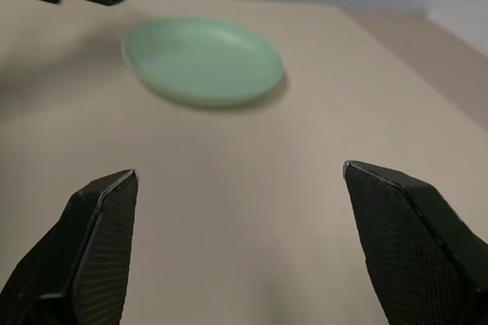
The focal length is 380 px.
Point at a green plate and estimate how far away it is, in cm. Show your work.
Pixel: (198, 63)
Endpoints: (130, 63), (281, 63)
Size in the image = 281 - 130 = 151 px
Real size ≈ 19.0 cm
Distance = focal length × real size / size in the image = 380 × 19.0 / 151 = 47.8 cm
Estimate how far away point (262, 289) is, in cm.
24.8
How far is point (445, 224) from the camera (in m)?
0.066
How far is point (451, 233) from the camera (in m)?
0.065
